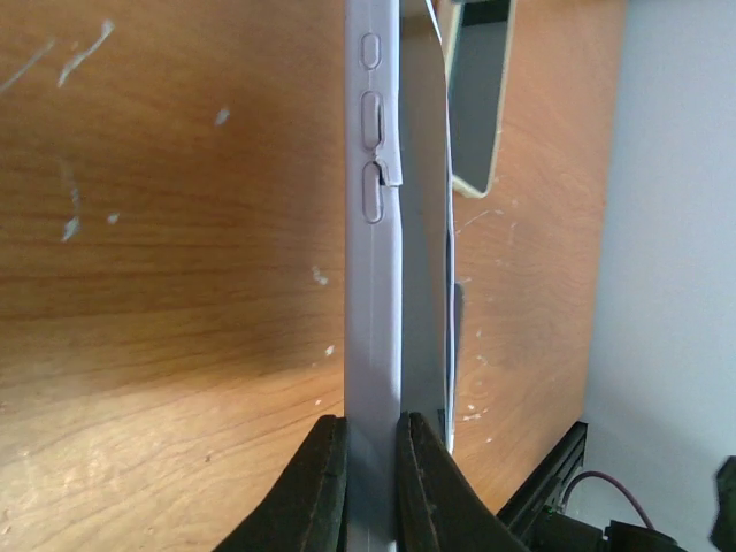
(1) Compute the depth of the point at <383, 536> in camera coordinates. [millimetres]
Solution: 82
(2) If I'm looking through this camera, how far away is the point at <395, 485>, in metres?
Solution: 0.08
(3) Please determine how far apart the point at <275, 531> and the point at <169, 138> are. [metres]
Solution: 0.11
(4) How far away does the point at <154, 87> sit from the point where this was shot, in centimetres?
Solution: 12
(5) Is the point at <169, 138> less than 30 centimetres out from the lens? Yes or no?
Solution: yes
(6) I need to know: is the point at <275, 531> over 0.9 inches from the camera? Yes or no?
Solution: yes
